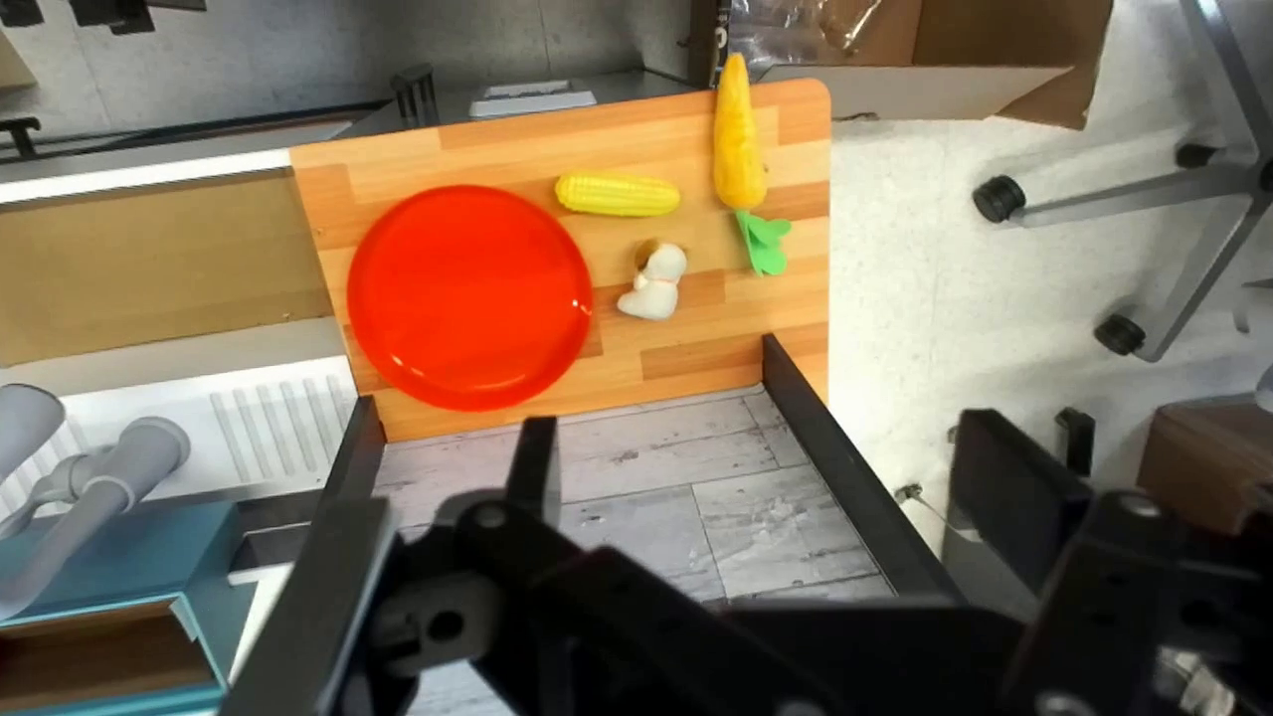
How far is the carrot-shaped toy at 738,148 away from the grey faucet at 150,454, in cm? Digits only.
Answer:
50.6
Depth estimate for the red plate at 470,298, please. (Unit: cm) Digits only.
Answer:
57.1
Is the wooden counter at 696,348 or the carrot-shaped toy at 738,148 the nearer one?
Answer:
carrot-shaped toy
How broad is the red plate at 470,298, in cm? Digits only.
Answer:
18.8
